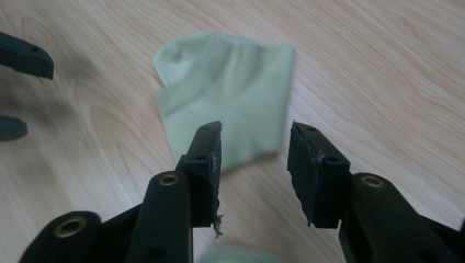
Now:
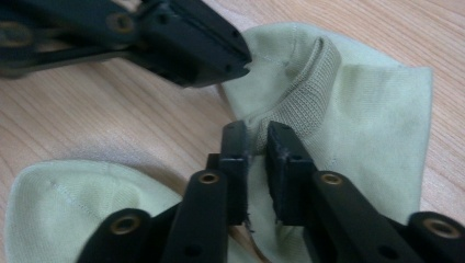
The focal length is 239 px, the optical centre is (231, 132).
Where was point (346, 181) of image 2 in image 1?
on the gripper
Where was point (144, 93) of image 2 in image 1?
[277, 187]
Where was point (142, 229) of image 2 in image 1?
on the gripper
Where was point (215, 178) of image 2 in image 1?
on the gripper
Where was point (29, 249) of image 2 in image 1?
out of view
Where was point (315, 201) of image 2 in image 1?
on the gripper
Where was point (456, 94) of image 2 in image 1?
out of view
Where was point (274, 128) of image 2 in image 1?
on the gripper
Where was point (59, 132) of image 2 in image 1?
hidden
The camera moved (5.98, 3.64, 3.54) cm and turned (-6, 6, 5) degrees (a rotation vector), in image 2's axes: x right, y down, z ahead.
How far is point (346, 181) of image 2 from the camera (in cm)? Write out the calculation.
Match in image 1: it moves with the camera, so can't triangulate
Estimated depth ≈ 7.0 cm
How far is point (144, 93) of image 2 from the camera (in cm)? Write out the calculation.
Match in image 1: (277, 187)
Lens distortion: small
Without the rotation = (277, 187) rotated by (6, -6, -5) degrees = (254, 158)
Parallax in x = 254 − 144 = 110 px
Pixels from centre = 254 − 231 = 23 px
Depth = (focal length × move right − pixels from centre × move ahead) ÷ parallax = (239 × 5.98 − 23 × 3.54) ÷ 110 = (1429.22 − 81.42) ÷ 110 = 1347.8 ÷ 110 = 12.3 cm
